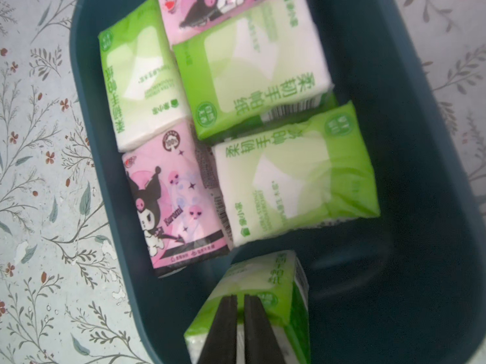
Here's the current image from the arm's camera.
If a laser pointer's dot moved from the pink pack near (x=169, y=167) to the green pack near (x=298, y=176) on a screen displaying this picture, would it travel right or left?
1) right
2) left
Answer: 1
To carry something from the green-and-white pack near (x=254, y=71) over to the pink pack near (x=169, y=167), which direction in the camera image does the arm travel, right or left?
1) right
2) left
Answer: 2
